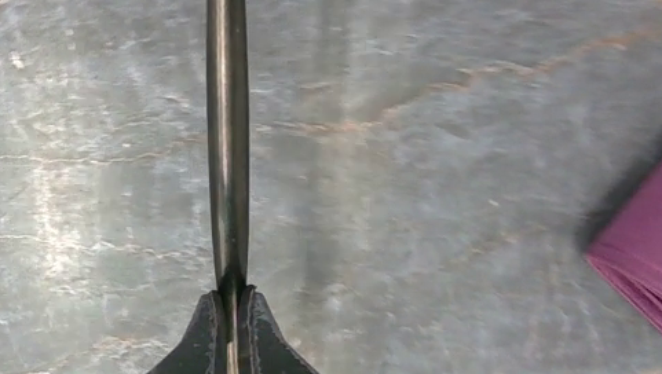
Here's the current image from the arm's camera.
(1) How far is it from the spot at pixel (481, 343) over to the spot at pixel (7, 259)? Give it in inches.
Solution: That's roughly 7.0 inches.
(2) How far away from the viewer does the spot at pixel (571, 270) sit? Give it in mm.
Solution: Roughly 226 millimetres from the viewpoint.
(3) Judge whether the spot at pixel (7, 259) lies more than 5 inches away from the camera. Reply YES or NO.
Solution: YES
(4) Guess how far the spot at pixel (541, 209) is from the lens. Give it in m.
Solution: Roughly 0.220 metres.
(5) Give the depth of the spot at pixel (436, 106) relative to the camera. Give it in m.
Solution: 0.207 metres or so.
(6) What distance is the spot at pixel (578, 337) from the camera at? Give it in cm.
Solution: Its depth is about 23.3 centimetres.
